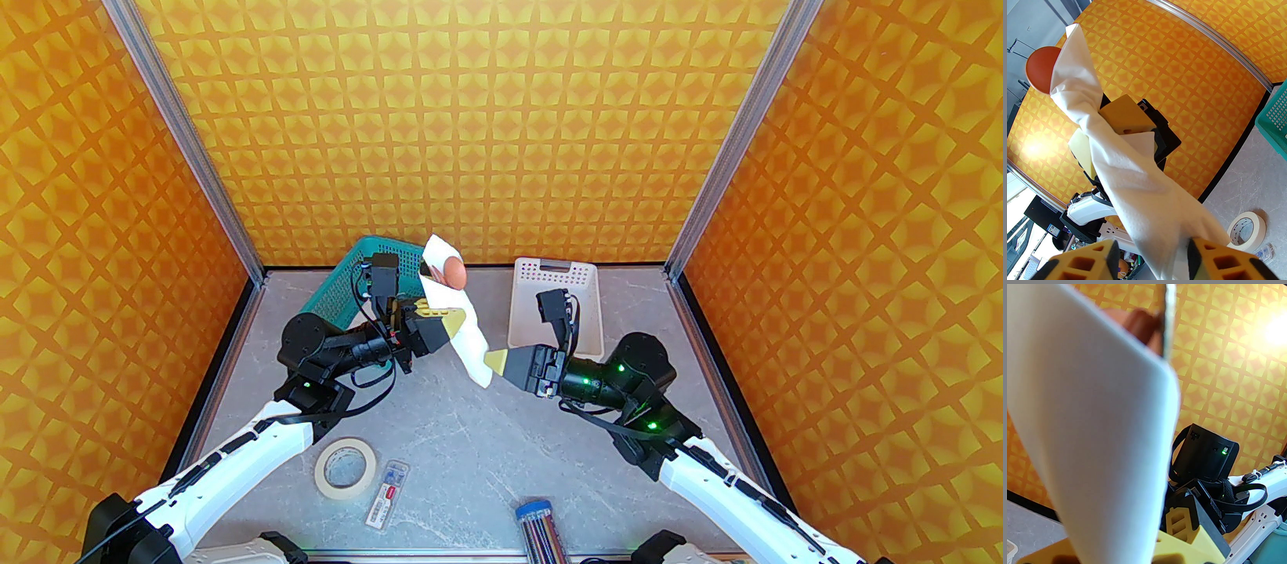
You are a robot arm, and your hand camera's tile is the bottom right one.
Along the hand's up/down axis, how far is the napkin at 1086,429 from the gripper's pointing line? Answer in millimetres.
Around 58mm up, I think.
